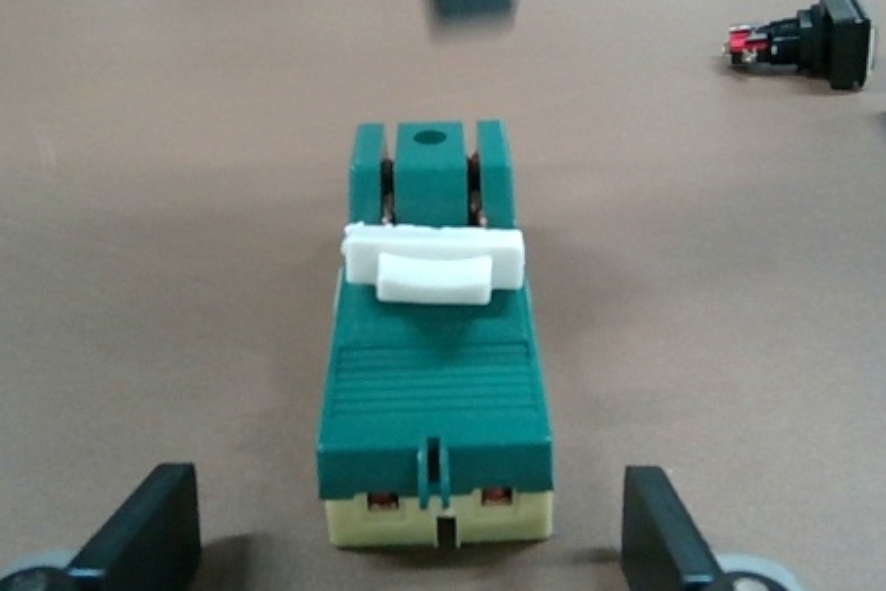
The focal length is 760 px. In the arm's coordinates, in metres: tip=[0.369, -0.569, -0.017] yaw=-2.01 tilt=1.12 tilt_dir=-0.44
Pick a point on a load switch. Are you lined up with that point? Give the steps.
Load switch: pixel (434, 378)
Spot straight below the gripper: (411, 512)
Error right in the image ≈ 0.007 m
Error up in the image ≈ 0.002 m
Image right, in the arm's axes = (cos(yaw), sin(yaw)) = (cos(-2.01), sin(-2.01)) = (-0.425, -0.905)
Image up, in the arm's axes = (-sin(yaw), cos(yaw)) = (0.905, -0.425)
Move = error right × image right + error up × image up = 0.007 × (-0.425, -0.905) + 0.002 × (0.905, -0.425) = (-0.001, -0.007) m
New position = tip + move = (0.369, -0.569) + (-0.001, -0.007) = (0.368, -0.576) m
Distance to move = √((-0.001)² + (-0.007)²) = 0.007 m
Lined up (within 0.02 m)? 0.007 < 0.02, so yes
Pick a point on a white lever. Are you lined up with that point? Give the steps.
White lever: pixel (430, 263)
Spot straight below the gripper: (411, 512)
Error right in the image ≈ 0.006 m
Error up in the image ≈ 0.024 m
Image right, in the arm's axes = (cos(yaw), sin(yaw)) = (cos(-2.01), sin(-2.01)) = (-0.425, -0.905)
Image up, in the arm's axes = (-sin(yaw), cos(yaw)) = (0.905, -0.425)
Move = error right × image right + error up × image up = 0.006 × (-0.425, -0.905) + 0.024 × (0.905, -0.425) = (0.019, -0.016) m
New position = tip + move = (0.369, -0.569) + (0.019, -0.016) = (0.388, -0.585) m
Distance to move = √(0.019² + (-0.016)²) = 0.025 m
Lined up (within 0.02 m)? 0.025 ≥ 0.02, so no
